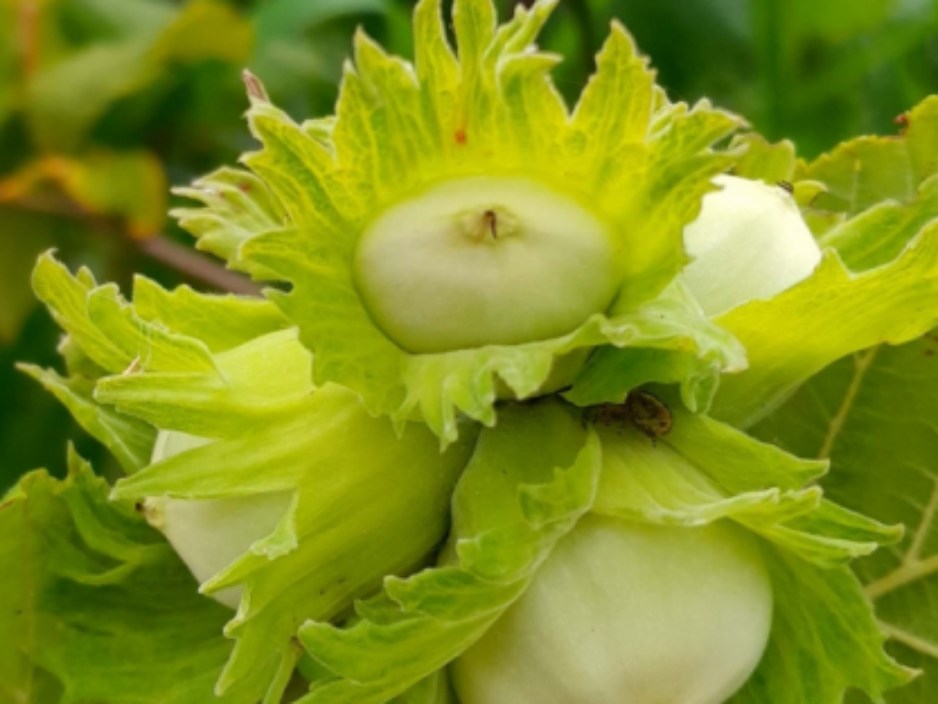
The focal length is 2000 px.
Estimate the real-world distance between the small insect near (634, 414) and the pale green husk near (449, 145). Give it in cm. Looks like 2.3 centimeters.
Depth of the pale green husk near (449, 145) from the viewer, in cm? Roughly 12.7 centimeters.
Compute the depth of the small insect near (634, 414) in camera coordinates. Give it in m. 0.138 meters or so.
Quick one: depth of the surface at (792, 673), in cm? Close to 14.3 centimeters.
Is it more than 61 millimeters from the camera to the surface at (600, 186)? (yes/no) yes
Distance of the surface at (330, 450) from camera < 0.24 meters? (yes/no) yes
